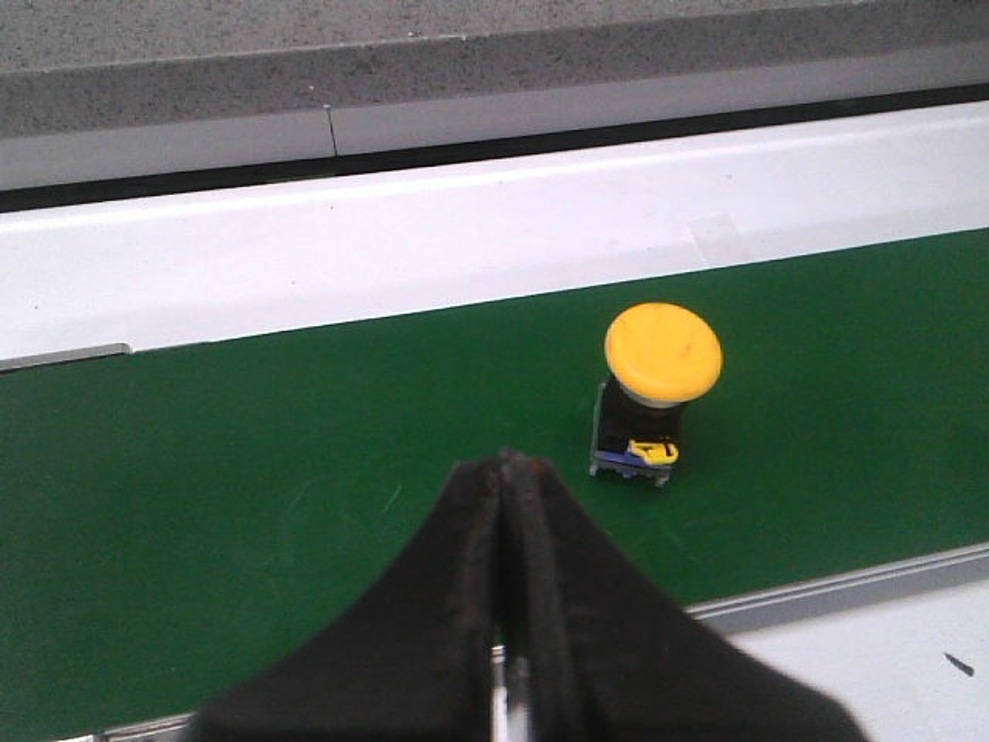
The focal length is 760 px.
Input: Planning a pinch grasp: is the yellow button at (x=660, y=348) narrower than the 0.015 m finger gap?
Options: Yes | No
Output: No
